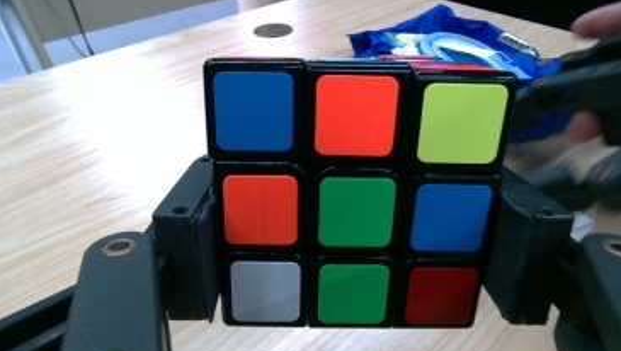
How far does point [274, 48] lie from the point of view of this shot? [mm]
416 mm.
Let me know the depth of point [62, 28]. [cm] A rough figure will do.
129 cm.
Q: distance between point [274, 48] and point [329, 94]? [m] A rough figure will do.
0.37 m.
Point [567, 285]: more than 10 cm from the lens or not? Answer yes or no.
No.
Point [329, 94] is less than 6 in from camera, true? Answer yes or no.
Yes.
